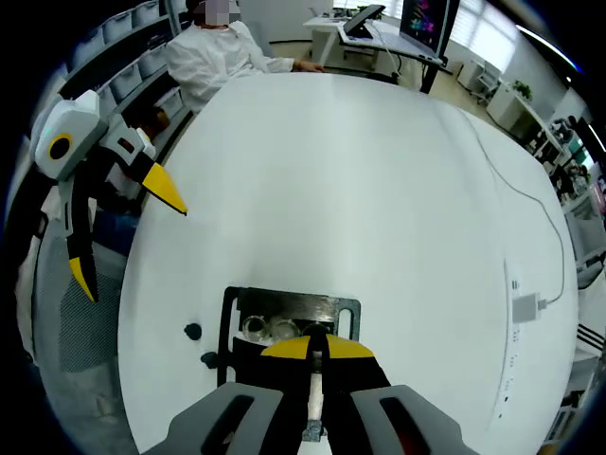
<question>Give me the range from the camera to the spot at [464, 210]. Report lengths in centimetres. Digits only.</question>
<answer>23.8</answer>
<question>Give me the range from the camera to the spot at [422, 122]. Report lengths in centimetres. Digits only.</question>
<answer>30.9</answer>
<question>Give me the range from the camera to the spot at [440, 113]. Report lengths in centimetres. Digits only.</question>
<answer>33.5</answer>
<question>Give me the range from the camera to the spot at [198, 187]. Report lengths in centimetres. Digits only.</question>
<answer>24.2</answer>
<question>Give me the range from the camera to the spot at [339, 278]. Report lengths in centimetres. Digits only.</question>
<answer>20.2</answer>
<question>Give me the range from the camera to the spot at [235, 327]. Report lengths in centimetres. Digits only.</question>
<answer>18.0</answer>
